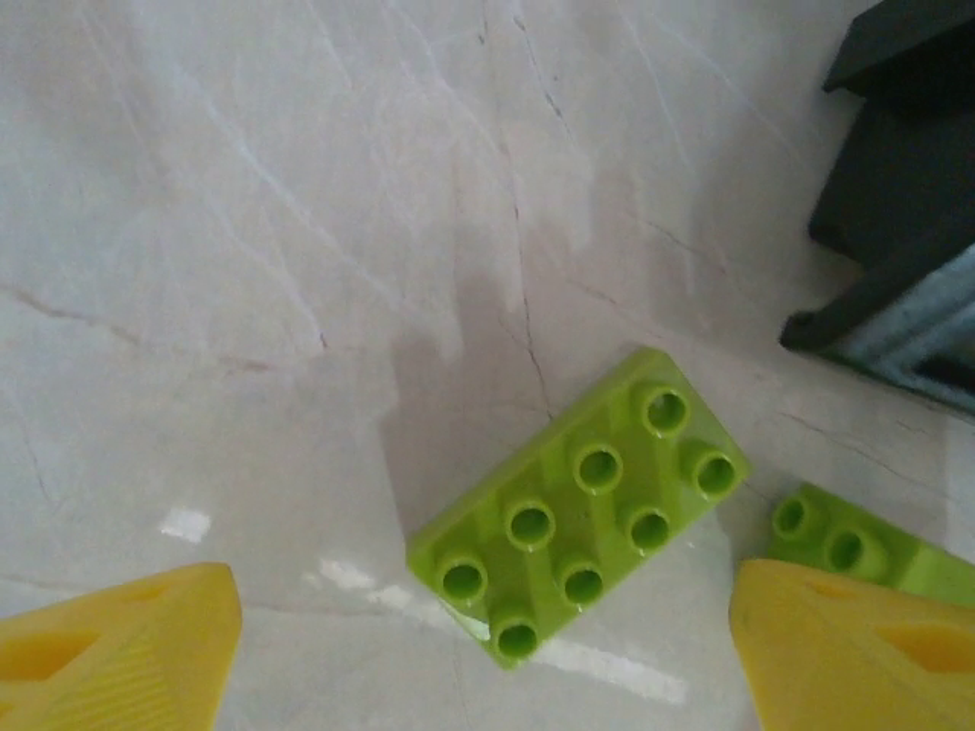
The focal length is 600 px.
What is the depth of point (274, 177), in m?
0.109
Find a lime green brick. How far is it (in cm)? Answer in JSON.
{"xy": [579, 503], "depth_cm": 11.2}
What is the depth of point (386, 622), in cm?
12.3
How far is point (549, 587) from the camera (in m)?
0.113
